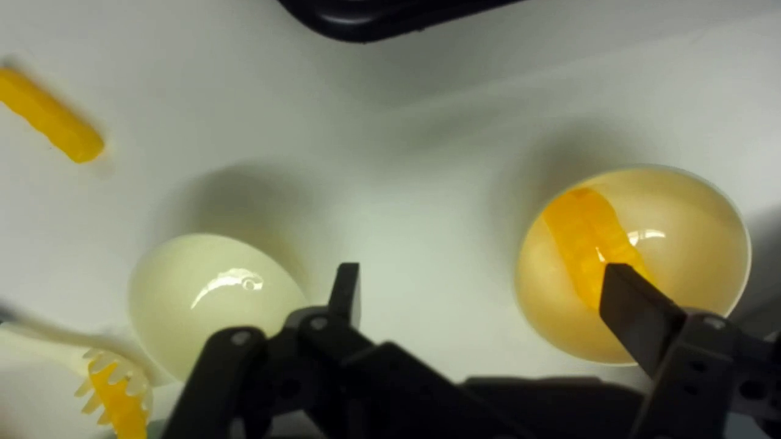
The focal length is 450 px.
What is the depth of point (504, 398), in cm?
8.9
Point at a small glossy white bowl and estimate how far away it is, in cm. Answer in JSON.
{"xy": [207, 286], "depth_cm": 22.3}
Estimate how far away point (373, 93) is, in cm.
18.7
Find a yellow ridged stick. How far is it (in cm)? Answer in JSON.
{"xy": [51, 116], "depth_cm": 19.7}
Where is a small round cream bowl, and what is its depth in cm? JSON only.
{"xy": [689, 244], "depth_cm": 17.8}
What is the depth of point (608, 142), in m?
0.185
